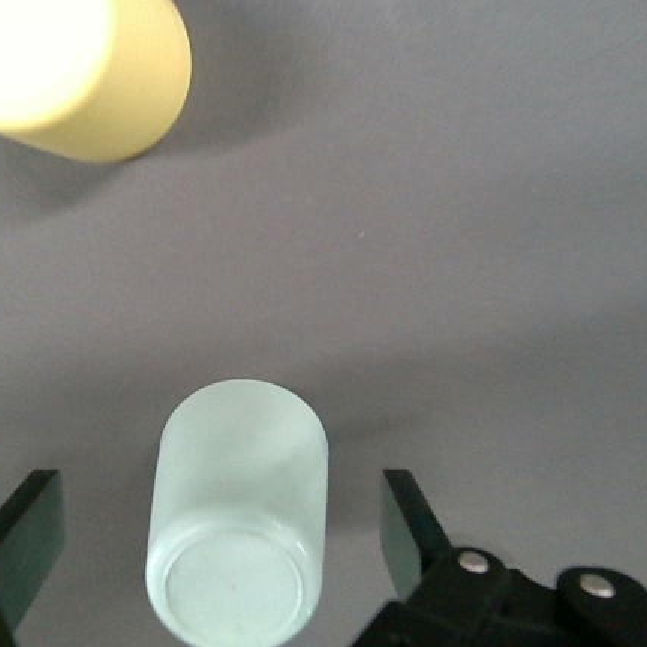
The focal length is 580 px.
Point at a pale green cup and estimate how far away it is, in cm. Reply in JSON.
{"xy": [237, 529], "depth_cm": 17.2}
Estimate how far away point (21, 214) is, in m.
0.24
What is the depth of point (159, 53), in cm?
18.1
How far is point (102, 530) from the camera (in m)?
0.27
